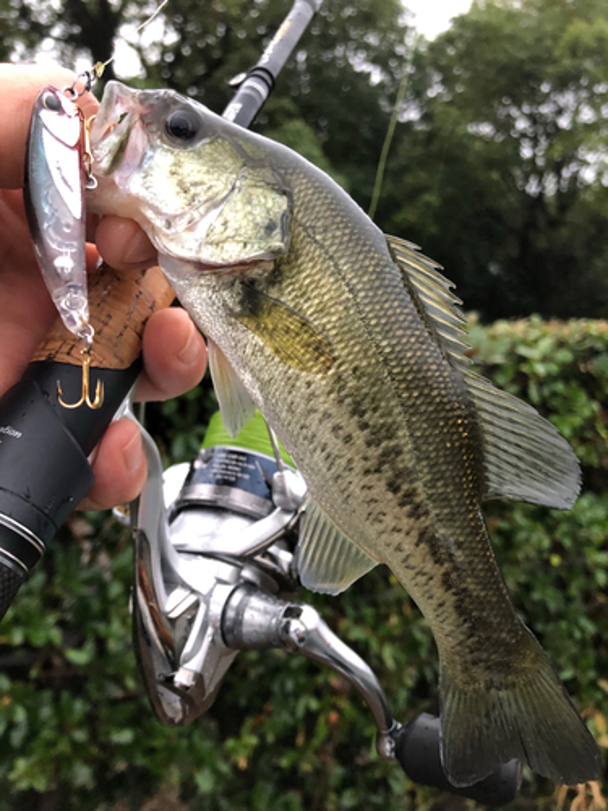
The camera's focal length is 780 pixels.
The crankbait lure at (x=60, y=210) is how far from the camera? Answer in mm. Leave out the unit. 183
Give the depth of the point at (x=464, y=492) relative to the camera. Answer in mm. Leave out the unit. 204
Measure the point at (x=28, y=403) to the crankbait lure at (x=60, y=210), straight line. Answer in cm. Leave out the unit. 4.8
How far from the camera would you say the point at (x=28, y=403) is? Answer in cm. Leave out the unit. 19.6
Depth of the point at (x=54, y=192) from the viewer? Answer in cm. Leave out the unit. 18.2
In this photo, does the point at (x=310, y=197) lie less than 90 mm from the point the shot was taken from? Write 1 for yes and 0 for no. 0
